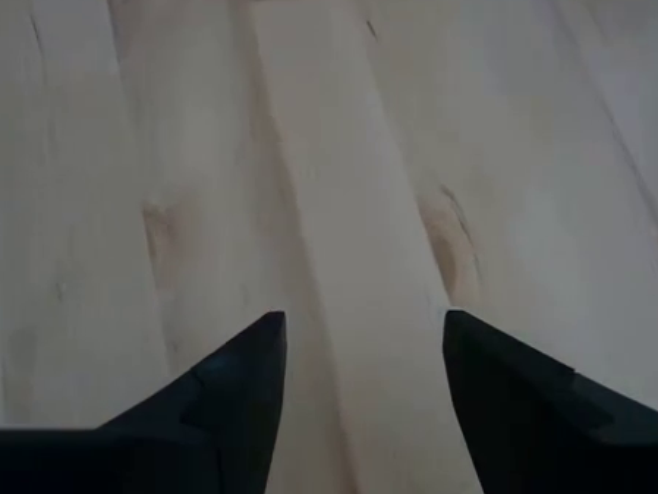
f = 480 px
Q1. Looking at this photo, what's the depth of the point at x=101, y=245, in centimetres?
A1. 14.8 cm

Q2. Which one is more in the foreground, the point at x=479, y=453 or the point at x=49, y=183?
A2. the point at x=479, y=453

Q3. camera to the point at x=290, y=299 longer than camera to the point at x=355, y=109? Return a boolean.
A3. false

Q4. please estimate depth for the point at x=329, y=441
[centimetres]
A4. 13.9 cm

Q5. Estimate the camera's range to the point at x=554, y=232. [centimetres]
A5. 17.0 cm

